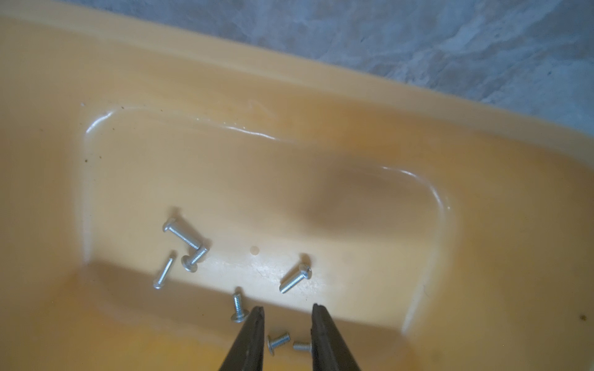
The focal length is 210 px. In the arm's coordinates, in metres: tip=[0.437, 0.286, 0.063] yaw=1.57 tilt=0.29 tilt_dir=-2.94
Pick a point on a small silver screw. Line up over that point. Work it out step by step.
Small silver screw: at (304, 273)
Where the gripper would land: (292, 269)
Offset right in the picture ≈ 0.008 m
Offset up in the picture ≈ -0.002 m
Picture right, in the arm's axes = (cos(yaw), sin(yaw)) = (cos(1.57), sin(1.57)) = (0.001, 1.000)
Picture up, in the arm's axes = (-sin(yaw), cos(yaw)) = (-1.000, 0.001)
Move = offset right × picture right + offset up × picture up = 0.008 × (0.001, 1.000) + (-0.002) × (-1.000, 0.001) = (0.002, 0.008) m
Goal = tip + move = (0.437, 0.286) + (0.002, 0.008) = (0.439, 0.294) m
Length of the move = √(0.002² + 0.008²) = 0.008 m
Lined up to begin with (within 0.02 m)? 0.008 < 0.02, so yes
